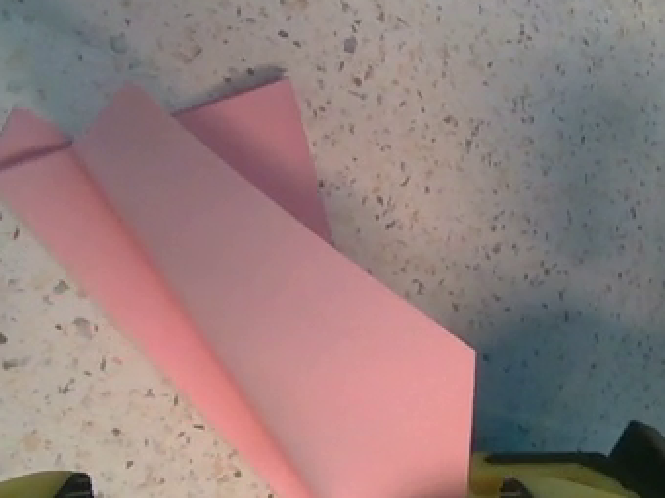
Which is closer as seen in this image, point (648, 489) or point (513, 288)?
point (648, 489)

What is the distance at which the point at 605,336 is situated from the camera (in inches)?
11.63

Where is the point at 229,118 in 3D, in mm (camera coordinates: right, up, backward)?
(-24, 31, -177)

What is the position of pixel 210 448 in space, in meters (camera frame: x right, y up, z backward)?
(-0.030, -0.048, -0.184)

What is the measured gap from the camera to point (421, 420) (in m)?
0.186

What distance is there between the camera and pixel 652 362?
32.0 cm

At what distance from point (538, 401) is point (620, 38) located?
5.43 inches

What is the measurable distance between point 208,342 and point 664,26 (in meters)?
0.236

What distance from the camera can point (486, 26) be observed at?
0.239 meters

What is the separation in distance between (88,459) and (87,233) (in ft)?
0.163

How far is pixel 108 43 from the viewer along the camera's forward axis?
160 mm

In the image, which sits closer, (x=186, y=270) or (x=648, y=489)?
(x=186, y=270)

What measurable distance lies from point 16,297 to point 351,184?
0.305ft

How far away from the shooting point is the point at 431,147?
0.226 meters

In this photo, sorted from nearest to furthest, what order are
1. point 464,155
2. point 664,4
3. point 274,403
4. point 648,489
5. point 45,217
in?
point 45,217 → point 274,403 → point 648,489 → point 464,155 → point 664,4

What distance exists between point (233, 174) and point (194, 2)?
4.3 cm

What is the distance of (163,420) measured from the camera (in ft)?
0.574

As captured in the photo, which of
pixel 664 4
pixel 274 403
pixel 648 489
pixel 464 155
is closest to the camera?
pixel 274 403

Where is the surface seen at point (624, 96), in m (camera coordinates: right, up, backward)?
(0.110, 0.058, -0.293)

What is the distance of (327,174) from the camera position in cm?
20.2

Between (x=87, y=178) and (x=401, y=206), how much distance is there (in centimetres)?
9.5

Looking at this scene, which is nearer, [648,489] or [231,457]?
[231,457]

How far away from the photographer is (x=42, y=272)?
0.154 metres
